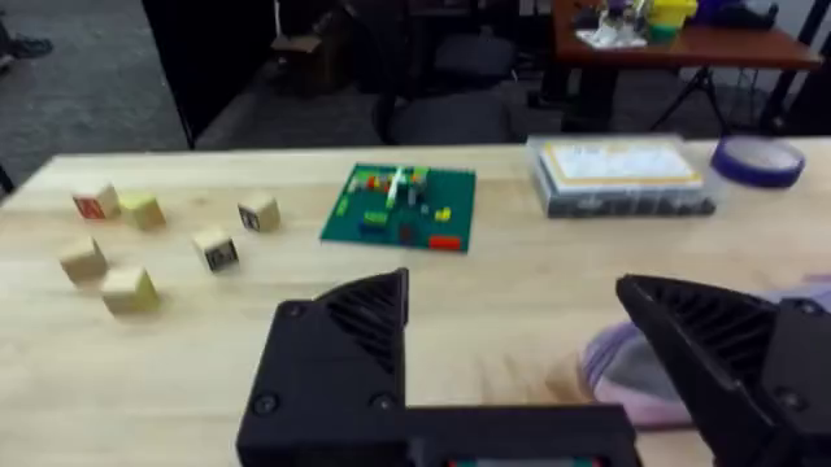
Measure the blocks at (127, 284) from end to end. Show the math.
Real size ≈ 4.4 cm
Edges: (125, 268), (133, 314)
Apparent size = √((133 − 125)² + (314 − 268)²) = 47 px
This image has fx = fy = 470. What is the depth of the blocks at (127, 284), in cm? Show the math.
Distance from the camera = focal length × real size / apparent size = 470 × 4.4 / 47 = 44.0 cm
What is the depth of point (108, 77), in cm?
324.5
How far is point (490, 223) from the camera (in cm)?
53.9
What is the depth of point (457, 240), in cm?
49.8
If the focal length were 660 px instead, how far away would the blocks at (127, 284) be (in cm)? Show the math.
Distance from the camera = focal length × real size / apparent size = 660 × 4.4 / 47 = 61.8 cm
